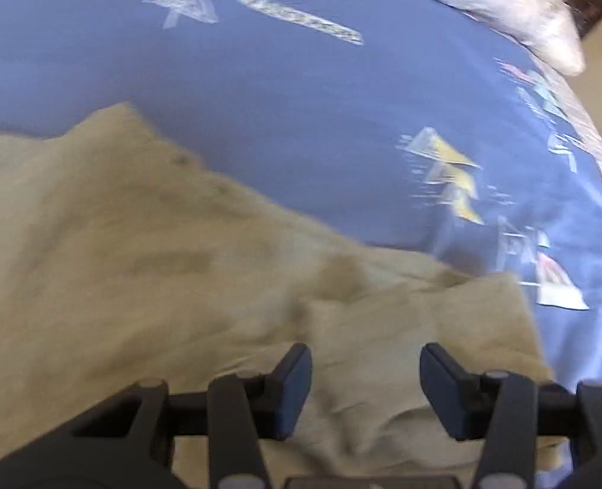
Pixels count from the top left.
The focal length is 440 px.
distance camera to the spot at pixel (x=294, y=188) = 33.2 centimetres
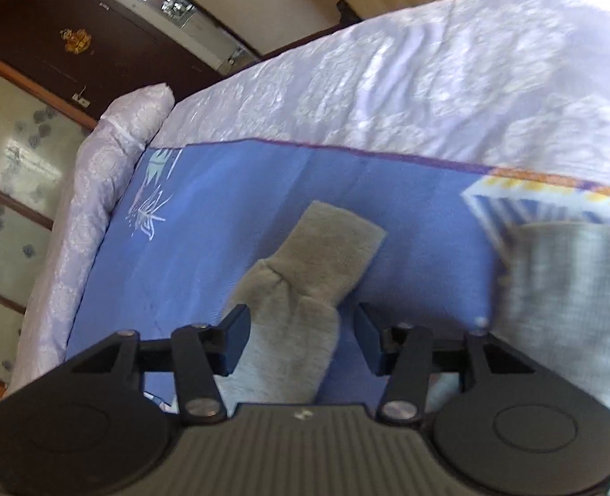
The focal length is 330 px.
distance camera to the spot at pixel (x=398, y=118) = 20.1 centimetres
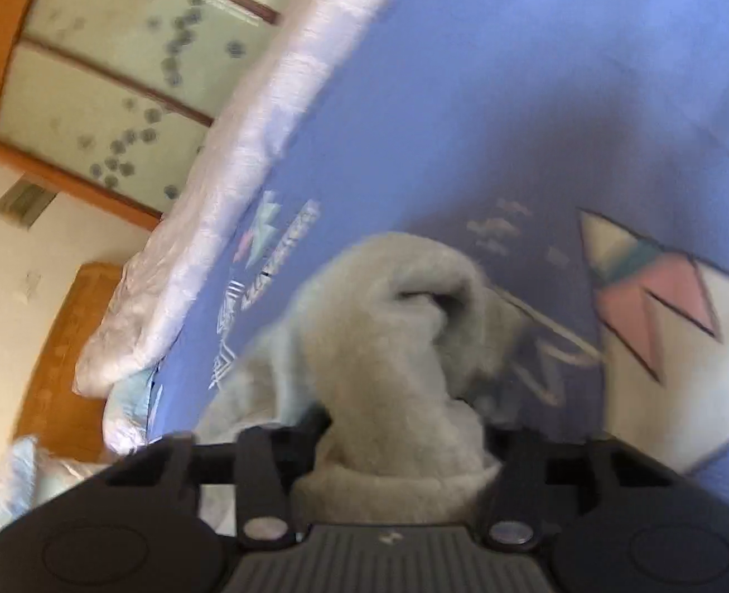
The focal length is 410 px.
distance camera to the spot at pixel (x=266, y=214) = 62.6 centimetres
